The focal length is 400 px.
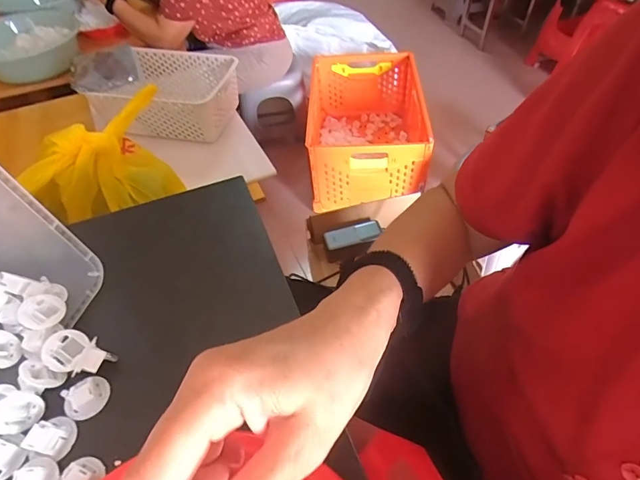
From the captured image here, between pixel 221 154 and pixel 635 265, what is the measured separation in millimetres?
845

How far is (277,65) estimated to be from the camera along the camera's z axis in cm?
145.4

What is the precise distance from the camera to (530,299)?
27.5 centimetres

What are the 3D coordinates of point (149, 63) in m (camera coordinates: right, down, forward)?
(-0.426, -0.444, 1.027)

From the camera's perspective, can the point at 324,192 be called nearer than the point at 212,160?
No

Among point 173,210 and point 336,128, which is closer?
point 173,210

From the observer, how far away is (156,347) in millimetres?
703

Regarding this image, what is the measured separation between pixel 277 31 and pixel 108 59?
63.4 cm

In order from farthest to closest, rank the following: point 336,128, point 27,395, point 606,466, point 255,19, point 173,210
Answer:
point 336,128 → point 255,19 → point 173,210 → point 27,395 → point 606,466

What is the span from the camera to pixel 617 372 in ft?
0.70

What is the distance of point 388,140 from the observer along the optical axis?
176.6 cm

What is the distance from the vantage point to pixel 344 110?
186.7cm

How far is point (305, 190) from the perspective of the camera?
1.67 meters

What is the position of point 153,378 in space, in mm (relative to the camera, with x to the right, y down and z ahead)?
(-284, 236, 701)

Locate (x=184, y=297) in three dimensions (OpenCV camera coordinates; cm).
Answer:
(-23.3, 10.0, 70.6)

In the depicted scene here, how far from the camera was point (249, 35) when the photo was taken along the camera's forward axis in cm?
135.2

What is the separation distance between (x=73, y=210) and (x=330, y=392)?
678 mm

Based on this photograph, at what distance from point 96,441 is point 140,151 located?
49.9 centimetres

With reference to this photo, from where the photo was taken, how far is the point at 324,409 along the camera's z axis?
17.6 centimetres

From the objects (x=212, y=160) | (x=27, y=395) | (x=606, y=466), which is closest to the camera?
(x=606, y=466)

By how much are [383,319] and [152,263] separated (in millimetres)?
561

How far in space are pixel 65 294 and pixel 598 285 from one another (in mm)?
419

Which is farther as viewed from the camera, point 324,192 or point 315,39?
point 315,39
